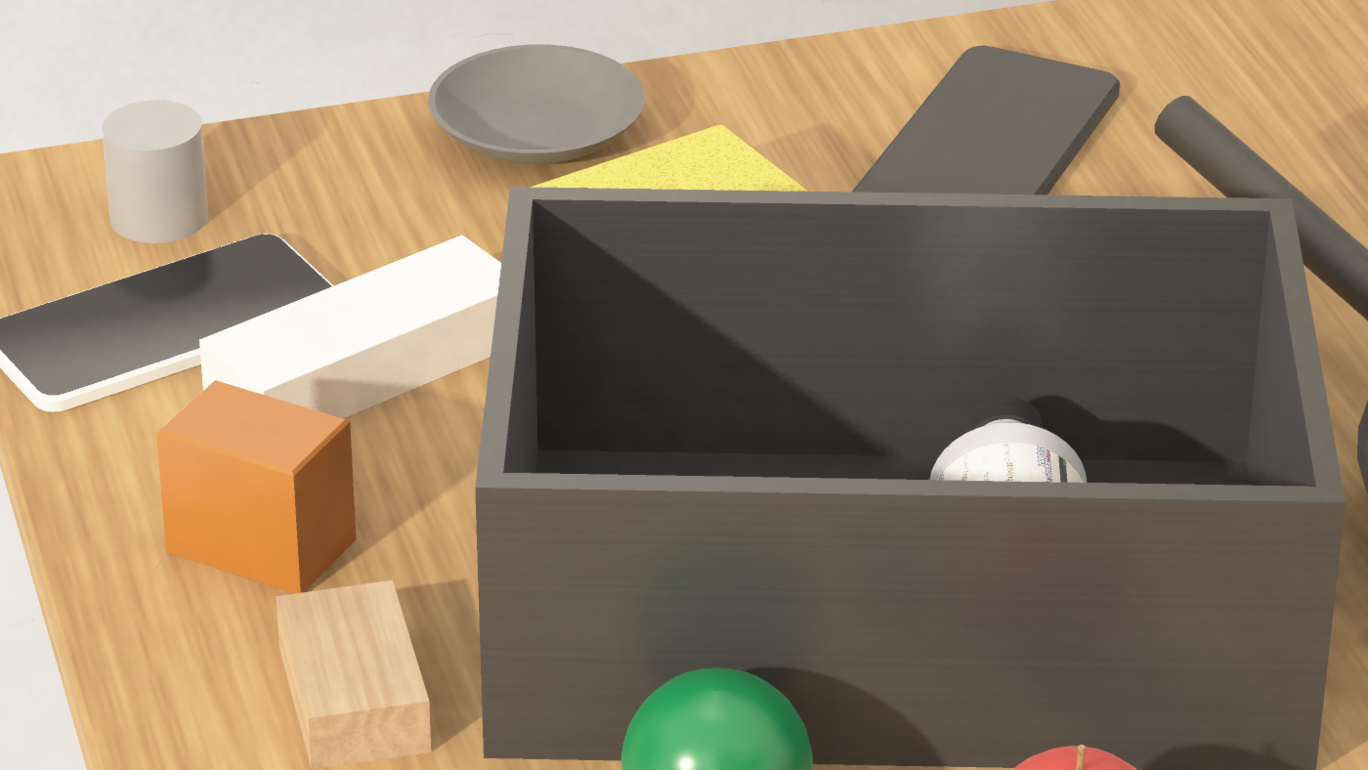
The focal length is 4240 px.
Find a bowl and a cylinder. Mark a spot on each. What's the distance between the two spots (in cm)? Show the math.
Bowl: pixel (535, 103), depth ≈ 191.5 cm
Cylinder: pixel (155, 171), depth ≈ 180.3 cm
Gap in the image plane ≈ 16.2 cm
Depth gap = 191.5 - 180.3 = 11.2 cm
Total distance = √(gap in the image plane² + depth gap²) = √(16.2² + 11.2²) = 19.7 cm
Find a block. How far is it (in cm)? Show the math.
Position in the image: (353, 674)
Opposite edges: (290, 683), (417, 664)
Size in pixels = √((417 - 290)² + (683 - 664)²) = 128 px
True size ≈ 4.7 cm
Distance = focal length · true size / size in pixels = 4240 · 4.7 / 128 = 155.7 cm
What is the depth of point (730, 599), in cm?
149.0
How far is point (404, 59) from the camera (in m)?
2.123
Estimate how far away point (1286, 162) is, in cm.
188.0
